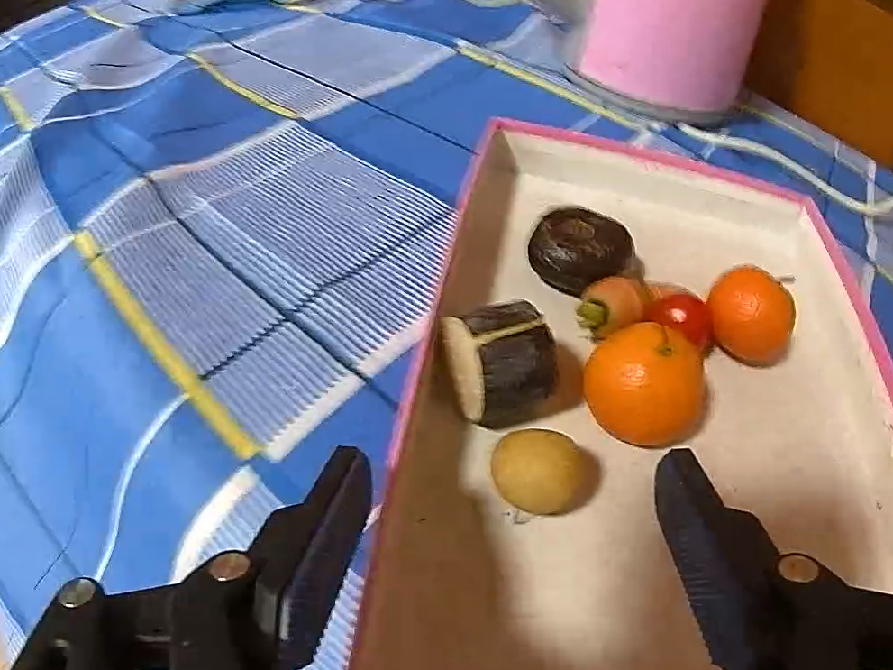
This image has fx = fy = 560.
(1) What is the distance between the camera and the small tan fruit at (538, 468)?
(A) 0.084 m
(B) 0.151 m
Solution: B
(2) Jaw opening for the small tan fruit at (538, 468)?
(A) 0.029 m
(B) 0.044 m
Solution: A
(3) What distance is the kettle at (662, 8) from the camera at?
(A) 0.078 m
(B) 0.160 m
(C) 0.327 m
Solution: C
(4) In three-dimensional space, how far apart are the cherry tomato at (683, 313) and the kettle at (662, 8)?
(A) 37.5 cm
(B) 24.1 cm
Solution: B
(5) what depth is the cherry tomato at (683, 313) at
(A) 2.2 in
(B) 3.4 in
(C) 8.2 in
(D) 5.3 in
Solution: C
